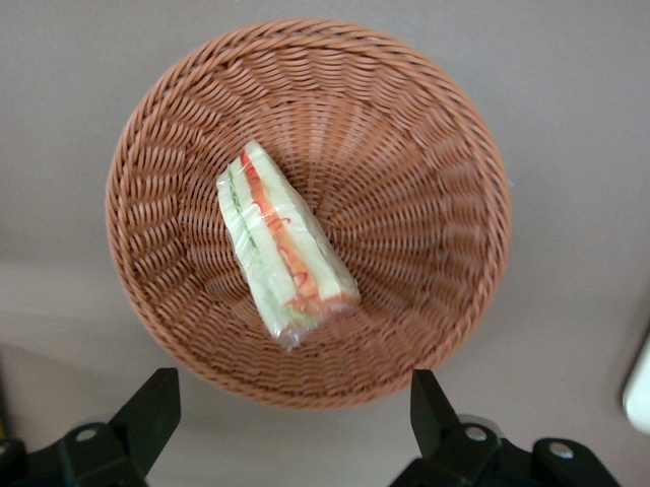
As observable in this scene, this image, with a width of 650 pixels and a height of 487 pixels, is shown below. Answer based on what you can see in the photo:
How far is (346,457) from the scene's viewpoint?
1.380ft

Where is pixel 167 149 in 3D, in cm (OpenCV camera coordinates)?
(-12.0, -7.4, 29.3)

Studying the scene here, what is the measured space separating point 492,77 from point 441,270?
15.4 cm

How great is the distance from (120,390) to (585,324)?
461mm

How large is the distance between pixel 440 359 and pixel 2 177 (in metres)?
0.403

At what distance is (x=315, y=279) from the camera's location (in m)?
0.224

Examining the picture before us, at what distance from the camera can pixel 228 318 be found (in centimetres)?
35.8

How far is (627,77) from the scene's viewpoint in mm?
292

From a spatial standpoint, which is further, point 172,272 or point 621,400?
point 621,400

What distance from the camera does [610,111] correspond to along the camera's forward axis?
0.300 meters

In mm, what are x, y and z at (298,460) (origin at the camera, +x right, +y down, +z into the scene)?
(-32, 229, 425)

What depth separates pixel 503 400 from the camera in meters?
0.388

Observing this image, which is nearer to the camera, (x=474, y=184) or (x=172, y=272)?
(x=474, y=184)

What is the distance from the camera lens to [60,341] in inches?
15.44

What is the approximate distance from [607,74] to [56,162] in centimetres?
44.6

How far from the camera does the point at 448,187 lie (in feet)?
0.996

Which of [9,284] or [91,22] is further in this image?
[9,284]

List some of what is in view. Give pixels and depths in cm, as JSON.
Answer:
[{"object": "sandwich", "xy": [282, 254], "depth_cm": 23.5}, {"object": "basket", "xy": [447, 132], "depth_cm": 27.3}]
